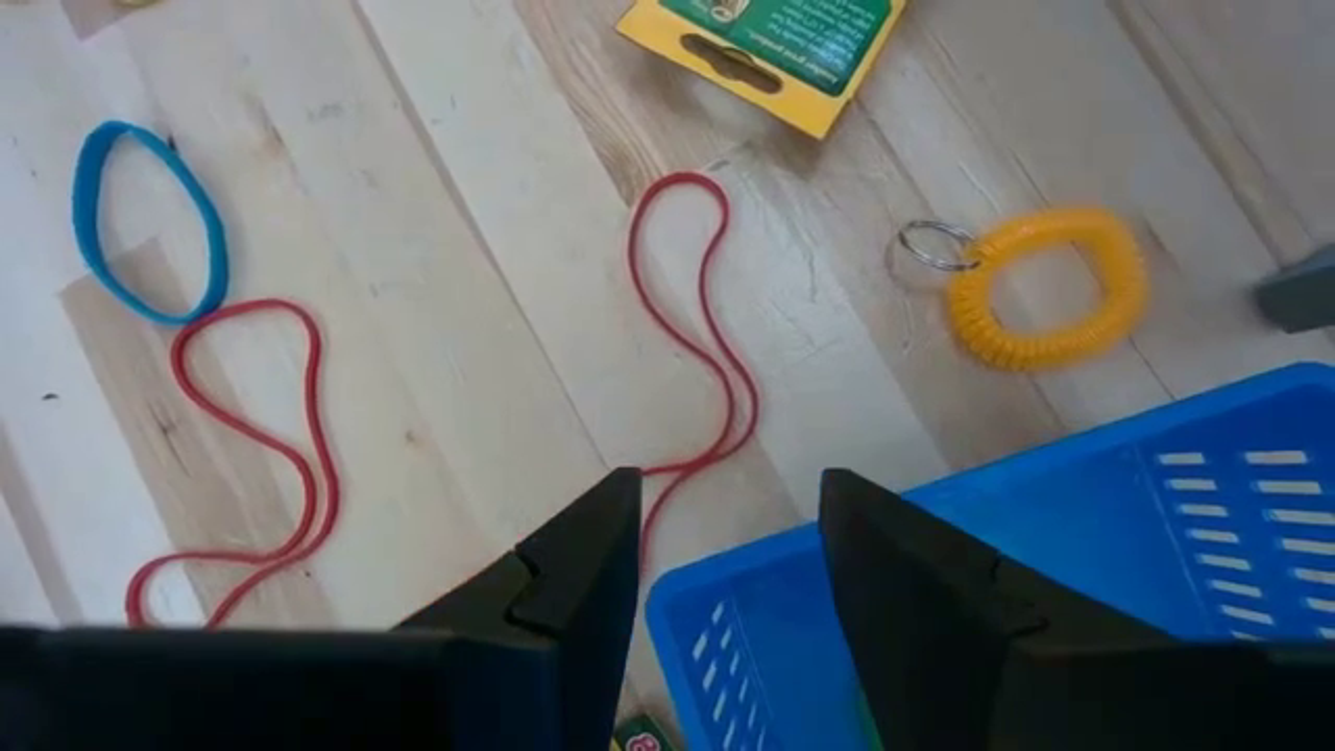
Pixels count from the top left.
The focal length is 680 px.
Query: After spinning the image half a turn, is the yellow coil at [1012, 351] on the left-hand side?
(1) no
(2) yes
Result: (2)
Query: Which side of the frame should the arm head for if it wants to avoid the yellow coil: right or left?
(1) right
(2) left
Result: (2)
